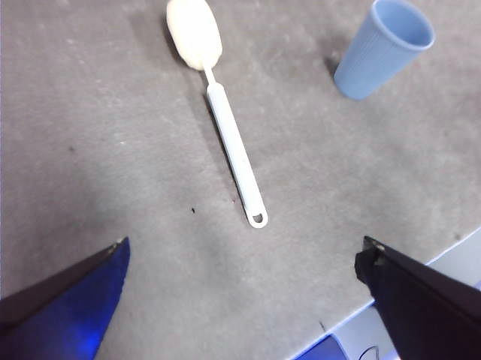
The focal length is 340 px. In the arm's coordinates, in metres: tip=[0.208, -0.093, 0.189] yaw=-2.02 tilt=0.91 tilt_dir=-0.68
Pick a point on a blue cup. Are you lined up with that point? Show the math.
Blue cup: at (385, 43)
Spot straight below the gripper: (185, 324)
Gap right in the picture ≈ 0.181 m
Gap up in the picture ≈ 0.279 m
Picture right, in the arm's axes = (cos(yaw), sin(yaw)) = (cos(-2.02), sin(-2.02)) = (-0.434, -0.901)
Picture up, in the arm's axes = (-sin(yaw), cos(yaw)) = (0.901, -0.434)
Move = gap right · picture right + gap up · picture up = 0.181 · (-0.434, -0.901) + 0.279 · (0.901, -0.434) = (0.173, -0.284) m
Target = tip + move = (0.208, -0.093) + (0.173, -0.284) = (0.381, -0.377) m
Length of the move = √(0.173² + (-0.284)²) = 0.333 m
Lined up (within 0.02 m)? 0.333 ≥ 0.02, so no
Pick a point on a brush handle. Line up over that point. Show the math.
Brush handle: at (254, 208)
Spot straight below the gripper: (185, 324)
Gap right in the picture ≈ 0.058 m
Gap up in the picture ≈ 0.107 m
Picture right, in the arm's axes = (cos(yaw), sin(yaw)) = (cos(-2.02), sin(-2.02)) = (-0.434, -0.901)
Picture up, in the arm's axes = (-sin(yaw), cos(yaw)) = (0.901, -0.434)
Move = gap right · picture right + gap up · picture up = 0.058 · (-0.434, -0.901) + 0.107 · (0.901, -0.434) = (0.071, -0.099) m
Target = tip + move = (0.208, -0.093) + (0.071, -0.099) = (0.279, -0.192) m
Length of the move = √(0.071² + (-0.099)²) = 0.122 m
Lined up before the move (within 0.02 m)? 0.122 ≥ 0.02, so no
